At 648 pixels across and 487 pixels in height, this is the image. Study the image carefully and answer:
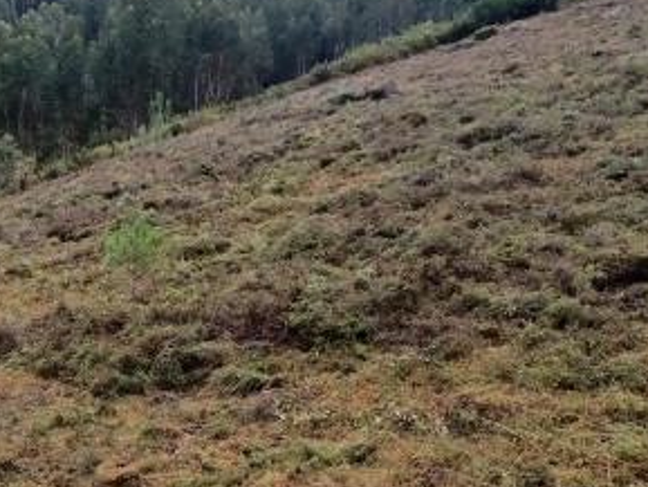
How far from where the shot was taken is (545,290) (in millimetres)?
16459

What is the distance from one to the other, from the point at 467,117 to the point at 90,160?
27135 millimetres

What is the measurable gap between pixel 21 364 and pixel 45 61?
5858 centimetres

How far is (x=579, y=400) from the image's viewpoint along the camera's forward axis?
1291 cm

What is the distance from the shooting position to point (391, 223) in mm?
21702

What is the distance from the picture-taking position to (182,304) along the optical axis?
19120 millimetres

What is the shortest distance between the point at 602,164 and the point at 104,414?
43.6 feet

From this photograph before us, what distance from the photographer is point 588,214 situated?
19742mm

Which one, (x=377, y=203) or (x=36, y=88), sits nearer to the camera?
(x=377, y=203)

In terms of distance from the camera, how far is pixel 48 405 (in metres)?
15.7

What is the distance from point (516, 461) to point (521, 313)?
4.70 meters

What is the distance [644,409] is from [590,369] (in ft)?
4.57

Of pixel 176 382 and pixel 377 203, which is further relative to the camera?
pixel 377 203

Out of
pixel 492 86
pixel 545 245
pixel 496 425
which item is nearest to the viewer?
pixel 496 425

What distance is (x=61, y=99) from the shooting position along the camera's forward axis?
73648 millimetres

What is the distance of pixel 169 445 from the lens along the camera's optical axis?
44.8ft

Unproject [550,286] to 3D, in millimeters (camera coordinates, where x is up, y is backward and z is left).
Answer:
(-747, -16679, -3720)

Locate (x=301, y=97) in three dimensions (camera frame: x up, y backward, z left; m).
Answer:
(7.33, -47.05, 1.31)

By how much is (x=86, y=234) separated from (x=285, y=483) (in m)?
18.4

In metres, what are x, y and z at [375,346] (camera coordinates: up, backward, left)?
(-1.76, -15.98, -0.81)

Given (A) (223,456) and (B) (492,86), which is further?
(B) (492,86)

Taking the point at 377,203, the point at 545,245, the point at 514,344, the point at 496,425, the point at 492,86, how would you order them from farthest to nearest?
the point at 492,86 → the point at 377,203 → the point at 545,245 → the point at 514,344 → the point at 496,425

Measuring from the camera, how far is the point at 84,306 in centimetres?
1990
